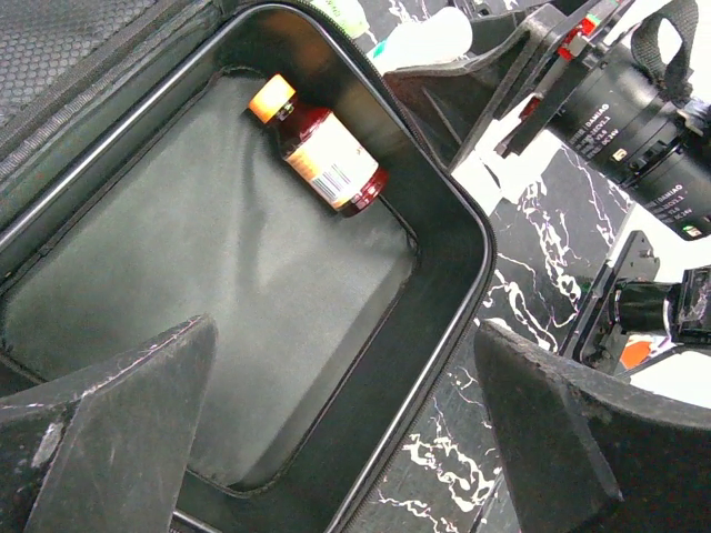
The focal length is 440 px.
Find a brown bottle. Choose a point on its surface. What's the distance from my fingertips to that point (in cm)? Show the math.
Where the fingertips would meet: at (341, 324), depth ≈ 14.9 cm
Brown bottle: at (317, 144), depth ≈ 27.6 cm
Forward = object depth - fingertip depth = 27.6 - 14.9 = 12.7 cm
Right of the fingertips ≈ -1.7 cm
Down from the fingertips ≈ -9.8 cm
Straight-line distance = √(forward² + right² + down²) = √(12.7² + (-1.7)² + (-9.8)²) = 16.1 cm
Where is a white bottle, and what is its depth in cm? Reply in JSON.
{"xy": [440, 39], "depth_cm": 26.4}
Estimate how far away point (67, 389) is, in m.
0.082
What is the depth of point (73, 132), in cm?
17.5
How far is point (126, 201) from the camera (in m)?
0.258
